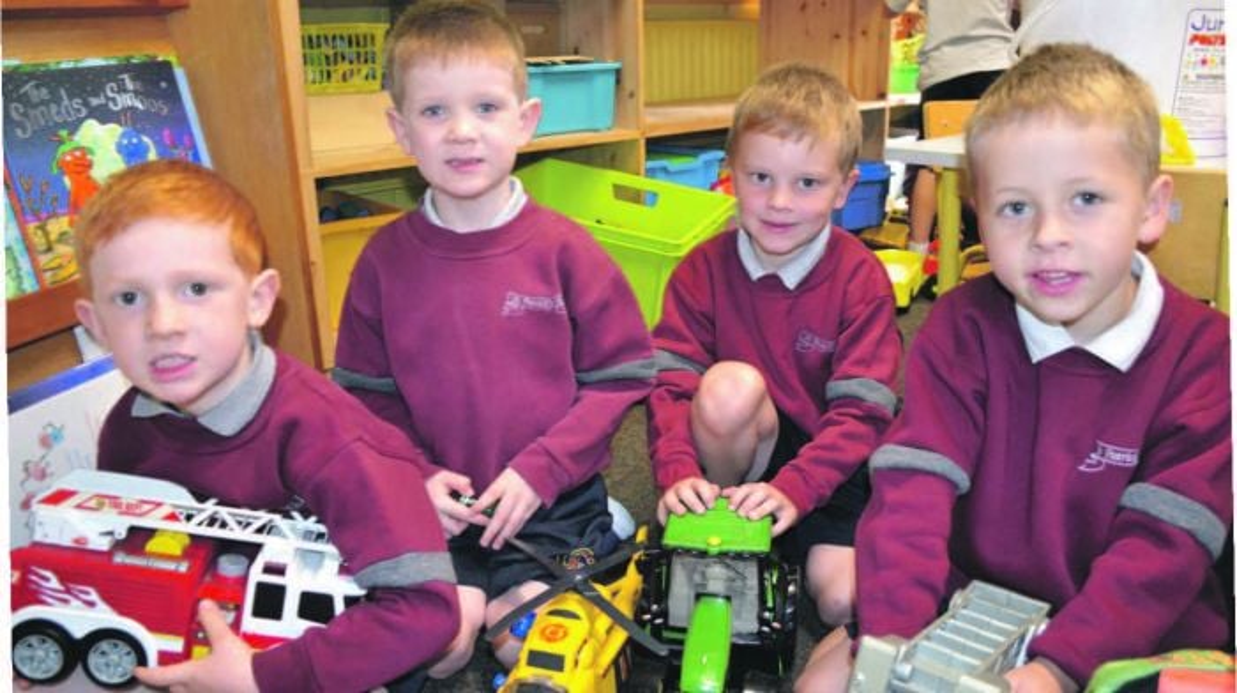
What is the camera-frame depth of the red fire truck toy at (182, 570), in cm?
96.1
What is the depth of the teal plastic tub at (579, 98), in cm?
231.6
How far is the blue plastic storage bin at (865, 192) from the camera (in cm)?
309.8
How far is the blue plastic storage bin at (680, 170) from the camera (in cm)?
268.8
